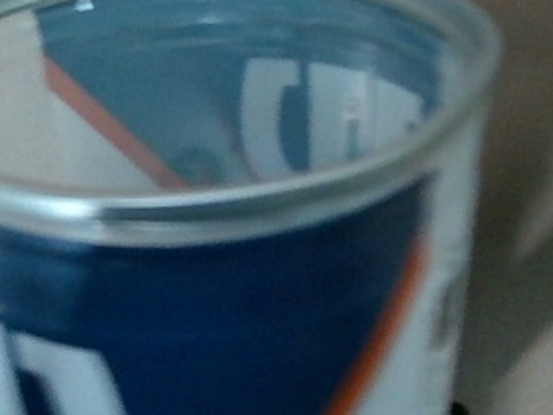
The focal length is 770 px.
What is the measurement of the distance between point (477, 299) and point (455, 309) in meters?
0.017

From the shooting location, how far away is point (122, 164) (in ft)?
0.450

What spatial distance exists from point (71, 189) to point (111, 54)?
0.187 feet

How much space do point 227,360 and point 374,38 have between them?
0.060 meters

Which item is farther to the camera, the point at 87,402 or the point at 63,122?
the point at 63,122

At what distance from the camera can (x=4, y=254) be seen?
80mm

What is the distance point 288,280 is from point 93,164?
0.063m

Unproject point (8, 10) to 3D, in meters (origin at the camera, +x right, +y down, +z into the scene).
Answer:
(-0.043, -0.031, 0.119)

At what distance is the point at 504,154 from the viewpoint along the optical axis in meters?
0.133

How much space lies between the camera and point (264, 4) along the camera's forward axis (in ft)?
0.407

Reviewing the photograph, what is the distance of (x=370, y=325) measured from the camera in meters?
0.096

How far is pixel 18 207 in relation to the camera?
0.077 m

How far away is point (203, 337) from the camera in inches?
3.32

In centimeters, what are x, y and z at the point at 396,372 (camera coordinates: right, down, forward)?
(1.6, 2.2, 10.6)

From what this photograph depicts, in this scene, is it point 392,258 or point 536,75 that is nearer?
point 392,258

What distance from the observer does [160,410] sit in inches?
3.52

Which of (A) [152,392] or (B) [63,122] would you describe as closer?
(A) [152,392]

